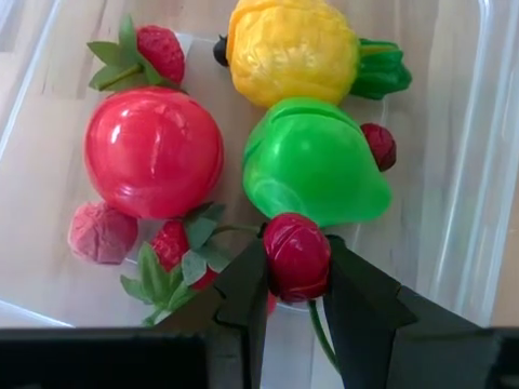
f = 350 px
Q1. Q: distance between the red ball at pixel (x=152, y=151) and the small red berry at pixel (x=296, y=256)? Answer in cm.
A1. 7.1 cm

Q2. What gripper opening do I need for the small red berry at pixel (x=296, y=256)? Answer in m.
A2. 0.017 m

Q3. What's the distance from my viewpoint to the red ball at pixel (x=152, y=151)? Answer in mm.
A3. 129 mm

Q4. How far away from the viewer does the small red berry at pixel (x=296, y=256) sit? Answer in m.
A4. 0.089 m

